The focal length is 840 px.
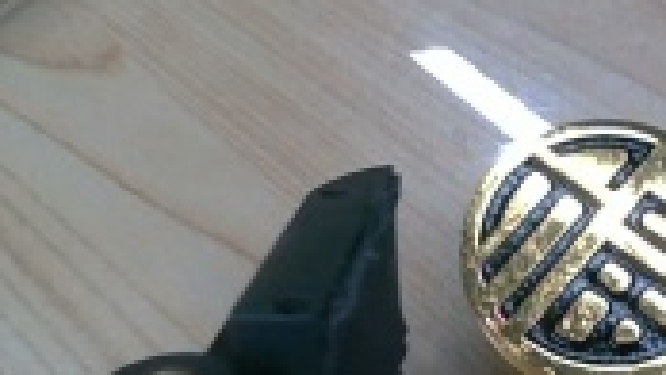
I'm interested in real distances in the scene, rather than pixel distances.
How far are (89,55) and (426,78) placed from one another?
0.203 ft

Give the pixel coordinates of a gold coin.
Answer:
[610, 258]

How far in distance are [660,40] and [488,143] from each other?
0.114 feet

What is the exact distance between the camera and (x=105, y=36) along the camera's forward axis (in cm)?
16.3

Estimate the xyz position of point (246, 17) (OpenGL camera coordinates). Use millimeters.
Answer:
(-15, 31, -157)

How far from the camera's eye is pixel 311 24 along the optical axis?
15.2cm

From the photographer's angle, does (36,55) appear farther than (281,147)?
Yes

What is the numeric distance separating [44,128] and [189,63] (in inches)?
1.03

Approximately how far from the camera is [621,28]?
13.5 centimetres

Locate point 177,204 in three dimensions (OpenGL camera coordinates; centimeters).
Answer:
(-2.3, -0.3, -14.1)

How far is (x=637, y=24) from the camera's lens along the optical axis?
13.5 centimetres

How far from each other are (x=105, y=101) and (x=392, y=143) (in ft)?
0.171

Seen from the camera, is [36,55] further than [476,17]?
Yes

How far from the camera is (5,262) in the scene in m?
0.144

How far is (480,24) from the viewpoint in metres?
0.143

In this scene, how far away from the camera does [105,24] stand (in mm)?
164

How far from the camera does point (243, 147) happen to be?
0.469 feet
